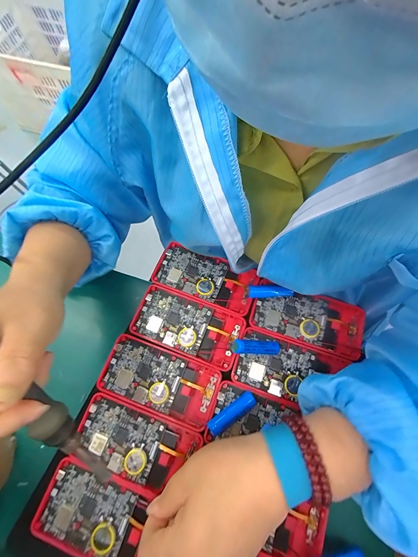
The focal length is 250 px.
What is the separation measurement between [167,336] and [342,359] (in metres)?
0.192

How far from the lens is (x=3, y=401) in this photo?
126 mm

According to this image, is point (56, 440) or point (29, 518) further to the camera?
point (29, 518)

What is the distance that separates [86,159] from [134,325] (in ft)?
0.606

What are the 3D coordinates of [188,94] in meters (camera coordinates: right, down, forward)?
(-0.014, -0.123, 0.168)

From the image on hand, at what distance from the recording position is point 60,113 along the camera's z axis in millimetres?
263

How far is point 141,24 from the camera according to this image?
0.557 feet

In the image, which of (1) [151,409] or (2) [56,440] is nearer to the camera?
(2) [56,440]

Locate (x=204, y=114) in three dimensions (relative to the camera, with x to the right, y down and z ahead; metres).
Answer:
(-0.003, -0.111, 0.171)

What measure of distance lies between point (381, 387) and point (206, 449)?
134 mm

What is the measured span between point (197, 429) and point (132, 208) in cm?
26.8

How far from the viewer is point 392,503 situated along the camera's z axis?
5.78 inches

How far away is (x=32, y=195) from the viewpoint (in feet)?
0.816

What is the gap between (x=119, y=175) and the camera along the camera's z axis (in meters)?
0.269

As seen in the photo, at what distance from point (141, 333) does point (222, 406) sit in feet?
0.384

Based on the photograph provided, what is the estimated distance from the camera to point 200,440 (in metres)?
0.250

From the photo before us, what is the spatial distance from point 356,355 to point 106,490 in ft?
0.928

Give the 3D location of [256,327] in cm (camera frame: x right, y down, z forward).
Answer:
(5.3, 5.5, 28.7)

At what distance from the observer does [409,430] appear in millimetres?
153

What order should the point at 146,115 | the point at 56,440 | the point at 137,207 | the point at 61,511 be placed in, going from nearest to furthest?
the point at 56,440 → the point at 146,115 → the point at 61,511 → the point at 137,207

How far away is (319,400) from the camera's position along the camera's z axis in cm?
20.3

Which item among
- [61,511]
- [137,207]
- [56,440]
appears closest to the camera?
[56,440]

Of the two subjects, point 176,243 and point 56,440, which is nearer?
point 56,440
